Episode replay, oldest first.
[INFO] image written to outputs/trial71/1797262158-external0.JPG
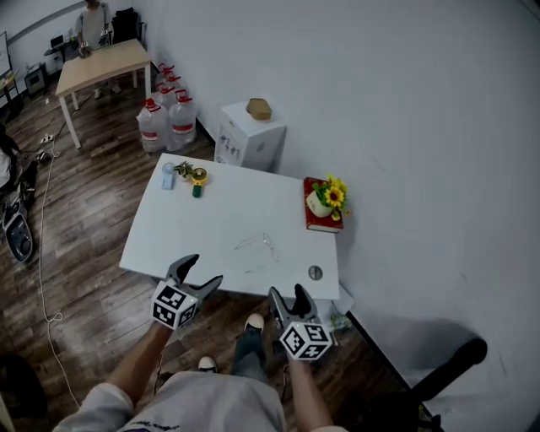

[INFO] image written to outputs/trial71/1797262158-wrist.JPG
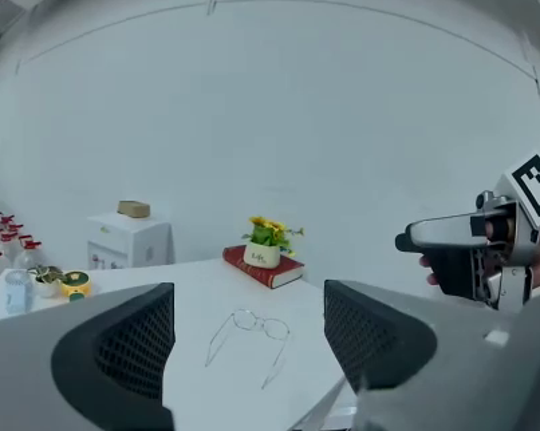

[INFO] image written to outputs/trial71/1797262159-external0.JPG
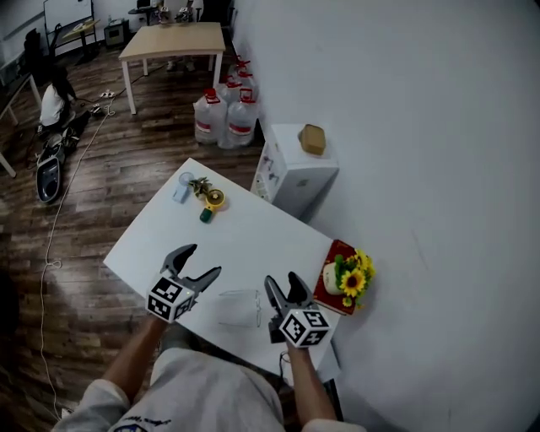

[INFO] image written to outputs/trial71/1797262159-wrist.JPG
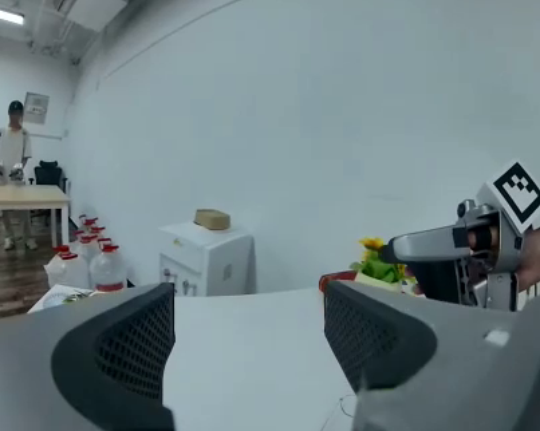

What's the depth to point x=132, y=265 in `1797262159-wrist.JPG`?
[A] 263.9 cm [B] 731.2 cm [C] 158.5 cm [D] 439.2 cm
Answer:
C
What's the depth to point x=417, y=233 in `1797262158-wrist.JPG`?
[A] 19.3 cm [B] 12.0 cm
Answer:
A
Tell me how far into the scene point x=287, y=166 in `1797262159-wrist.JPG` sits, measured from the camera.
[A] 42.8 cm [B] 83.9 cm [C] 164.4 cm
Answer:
B
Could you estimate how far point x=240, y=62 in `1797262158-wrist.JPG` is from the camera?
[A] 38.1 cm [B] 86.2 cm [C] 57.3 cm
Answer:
B
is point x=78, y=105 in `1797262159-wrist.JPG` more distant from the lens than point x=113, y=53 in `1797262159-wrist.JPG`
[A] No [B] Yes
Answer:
B
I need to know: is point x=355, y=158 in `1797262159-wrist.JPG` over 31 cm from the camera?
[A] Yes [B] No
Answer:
A
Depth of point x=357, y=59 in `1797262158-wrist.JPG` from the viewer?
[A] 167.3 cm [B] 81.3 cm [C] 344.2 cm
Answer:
B
